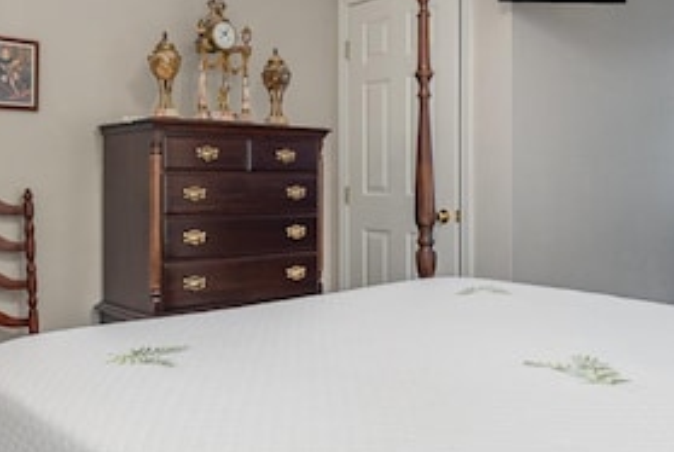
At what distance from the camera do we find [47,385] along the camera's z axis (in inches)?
43.8

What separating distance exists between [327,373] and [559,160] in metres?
2.78

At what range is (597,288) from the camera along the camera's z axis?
13.1ft

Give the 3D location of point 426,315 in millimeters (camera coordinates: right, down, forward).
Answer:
(189, 194, 1681)

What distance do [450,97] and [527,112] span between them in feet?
1.16

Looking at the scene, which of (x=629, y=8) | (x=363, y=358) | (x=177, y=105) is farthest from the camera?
(x=629, y=8)

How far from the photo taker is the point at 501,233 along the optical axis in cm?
345

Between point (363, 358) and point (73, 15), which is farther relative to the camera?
point (73, 15)

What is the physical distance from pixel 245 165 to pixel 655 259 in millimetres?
2630

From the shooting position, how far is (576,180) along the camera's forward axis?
150 inches

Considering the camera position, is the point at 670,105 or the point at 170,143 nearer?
the point at 170,143

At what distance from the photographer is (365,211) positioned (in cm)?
400

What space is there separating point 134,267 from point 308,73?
62.7 inches

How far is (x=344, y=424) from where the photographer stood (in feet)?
3.10

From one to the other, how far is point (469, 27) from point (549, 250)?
1.11 metres

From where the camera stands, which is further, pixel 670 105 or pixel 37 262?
pixel 670 105

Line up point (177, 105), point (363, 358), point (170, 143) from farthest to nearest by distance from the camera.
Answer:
1. point (177, 105)
2. point (170, 143)
3. point (363, 358)

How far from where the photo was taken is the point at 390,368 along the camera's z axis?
122 cm

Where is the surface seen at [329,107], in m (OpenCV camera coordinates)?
(-0.05, -0.66, 4.04)

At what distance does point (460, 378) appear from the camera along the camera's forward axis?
1175 mm

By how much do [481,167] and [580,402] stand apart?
250cm

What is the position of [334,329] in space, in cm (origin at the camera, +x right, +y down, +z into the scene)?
(-1, 21, 152)

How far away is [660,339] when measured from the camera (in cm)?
150
